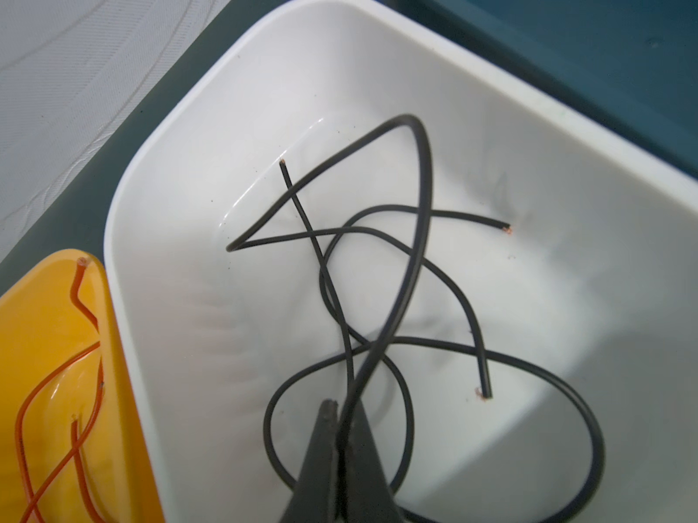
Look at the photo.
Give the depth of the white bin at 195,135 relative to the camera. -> Roughly 16.0 cm from the viewpoint.
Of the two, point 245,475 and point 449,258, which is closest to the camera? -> Pretty sure it's point 245,475.
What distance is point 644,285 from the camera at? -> 8.9 cm or so.
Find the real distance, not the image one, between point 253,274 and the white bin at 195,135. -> Roughly 8.1 cm in a straight line.
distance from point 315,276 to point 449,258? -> They're about 7.1 cm apart.
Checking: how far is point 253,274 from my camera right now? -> Close to 17.8 cm.
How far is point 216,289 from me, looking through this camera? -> 17.5 cm, roughly.
